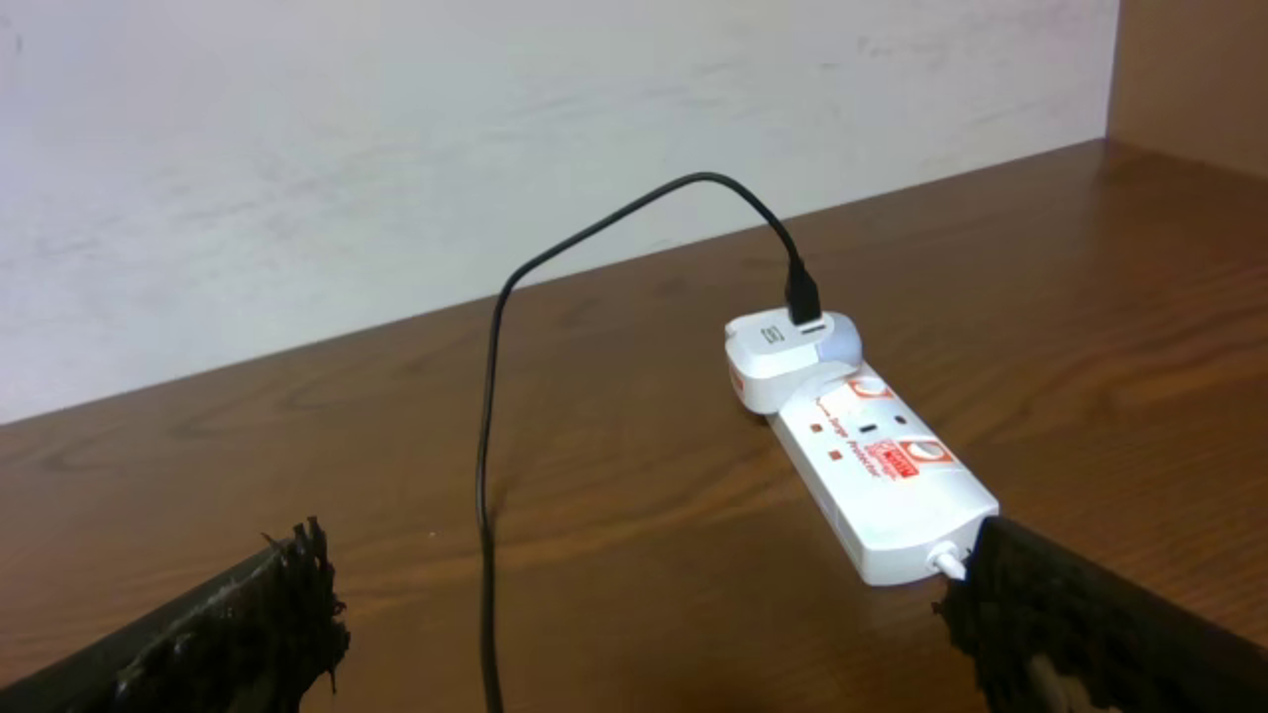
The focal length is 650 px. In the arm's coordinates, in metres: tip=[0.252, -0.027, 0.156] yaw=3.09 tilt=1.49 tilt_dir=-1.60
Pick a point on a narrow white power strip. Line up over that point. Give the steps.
Narrow white power strip: pixel (904, 502)
Spot straight below the gripper: below the image
Gap right in the image ≈ 0.090 m
Gap up in the image ≈ 0.145 m
Image right, in the arm's axes = (cos(yaw), sin(yaw)) = (cos(3.09), sin(3.09)) = (-0.999, 0.052)
Image up, in the arm's axes = (-sin(yaw), cos(yaw)) = (-0.052, -0.999)
Move = gap right × image right + gap up × image up = 0.090 × (-0.999, 0.052) + 0.145 × (-0.052, -0.999) = (-0.097, -0.140) m
New position = tip + move = (0.252, -0.027) + (-0.097, -0.140) = (0.155, -0.167) m
Distance to move = √((-0.097)² + (-0.140)²) = 0.170 m
Lined up to begin with (within 0.02 m)? 0.170 ≥ 0.02, so no
